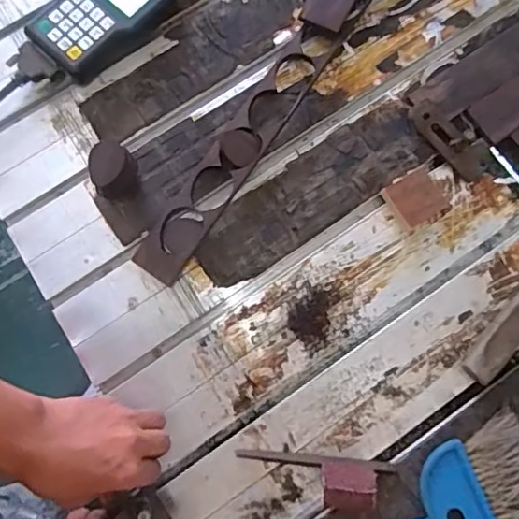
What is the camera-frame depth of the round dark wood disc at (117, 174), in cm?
55.9
